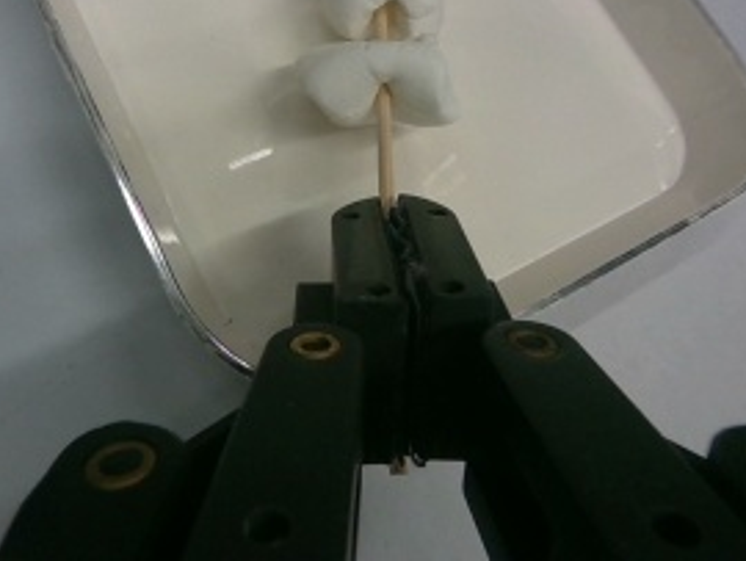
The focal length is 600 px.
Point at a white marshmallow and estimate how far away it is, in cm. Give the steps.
Pixel: (346, 70)
Edges: (302, 84), (448, 84)
Span in the image = 448 - 302 = 146 px
True span ≈ 2.5 cm
Distance from the camera = focal length * true span / span in the image = 600 * 2.5 / 146 = 10.3 cm
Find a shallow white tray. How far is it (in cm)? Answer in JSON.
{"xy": [606, 142], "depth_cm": 15.2}
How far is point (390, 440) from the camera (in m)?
0.078
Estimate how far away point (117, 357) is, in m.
0.106
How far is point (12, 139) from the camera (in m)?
0.115
